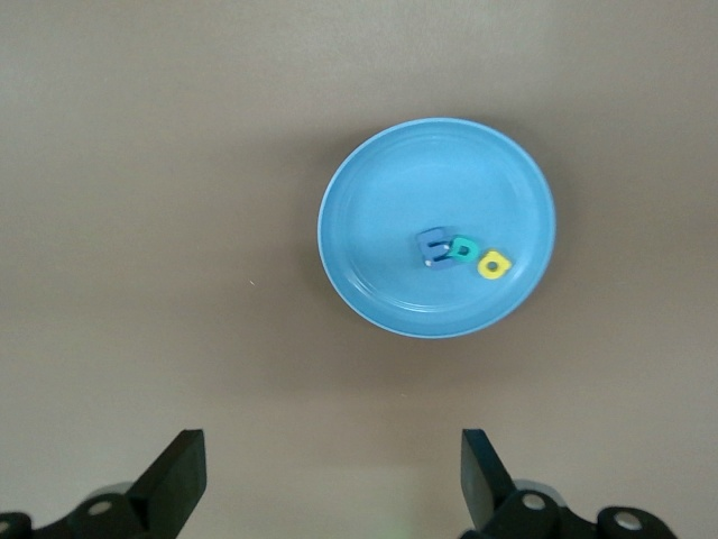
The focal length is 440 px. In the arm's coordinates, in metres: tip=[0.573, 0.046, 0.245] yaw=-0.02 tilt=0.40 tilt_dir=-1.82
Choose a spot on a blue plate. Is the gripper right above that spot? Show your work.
Blue plate: at (370, 213)
Where the gripper would land: (376, 217)
Offset right in the image ≈ -0.005 m
Offset up in the image ≈ 0.003 m
Image right, in the arm's axes = (cos(yaw), sin(yaw)) = (cos(-0.02), sin(-0.02)) = (1.000, -0.020)
Image up, in the arm's axes = (-sin(yaw), cos(yaw)) = (0.020, 1.000)
Move = offset right · image right + offset up · image up = -0.005 · (1.000, -0.020) + 0.003 · (0.020, 1.000) = (-0.005, 0.003) m
Goal = tip + move = (0.573, 0.046) + (-0.005, 0.003) = (0.568, 0.049) m
Distance to move = √((-0.005)² + 0.003²) = 0.006 m
Lined up (within 0.02 m)? 0.006 < 0.02, so yes
